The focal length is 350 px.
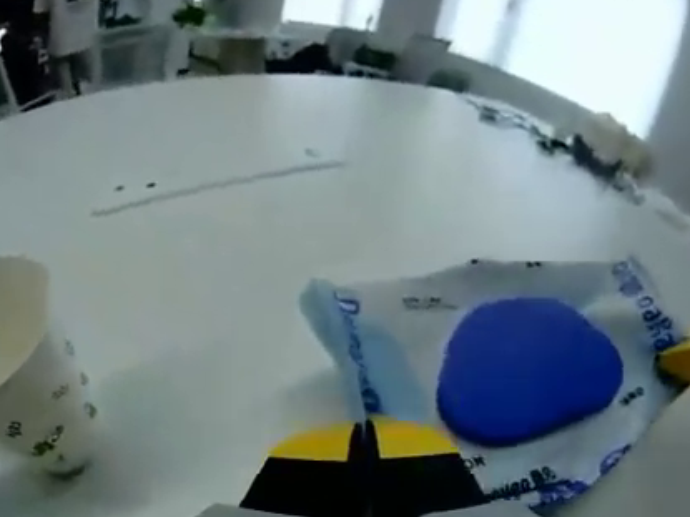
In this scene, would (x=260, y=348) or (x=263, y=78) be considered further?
(x=263, y=78)

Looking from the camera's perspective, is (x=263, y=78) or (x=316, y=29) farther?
(x=316, y=29)

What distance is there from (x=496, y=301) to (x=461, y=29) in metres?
2.758

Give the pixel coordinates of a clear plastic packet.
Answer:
(517, 378)

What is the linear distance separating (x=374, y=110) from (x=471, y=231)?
447 mm

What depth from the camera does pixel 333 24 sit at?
305.6 cm

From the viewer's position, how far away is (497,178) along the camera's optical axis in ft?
1.638

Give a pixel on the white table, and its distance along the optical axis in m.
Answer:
(285, 145), 0.432 m

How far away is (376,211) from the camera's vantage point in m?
0.333

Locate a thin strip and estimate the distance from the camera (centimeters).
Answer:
(218,188), 31.7 centimeters

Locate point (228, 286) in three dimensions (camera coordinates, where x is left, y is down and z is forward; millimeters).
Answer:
(75, 18, 220)

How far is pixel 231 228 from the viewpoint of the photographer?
270mm

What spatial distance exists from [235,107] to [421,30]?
2547mm

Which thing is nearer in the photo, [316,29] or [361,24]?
[361,24]

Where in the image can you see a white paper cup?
(10, 363)

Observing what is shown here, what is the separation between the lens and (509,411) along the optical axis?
12.6cm

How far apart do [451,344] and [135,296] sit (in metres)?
0.187

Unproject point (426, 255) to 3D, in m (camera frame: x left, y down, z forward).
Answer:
(-0.068, -0.003, 0.290)

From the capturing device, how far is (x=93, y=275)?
0.657ft

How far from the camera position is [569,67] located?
1677 millimetres

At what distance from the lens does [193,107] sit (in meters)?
0.528
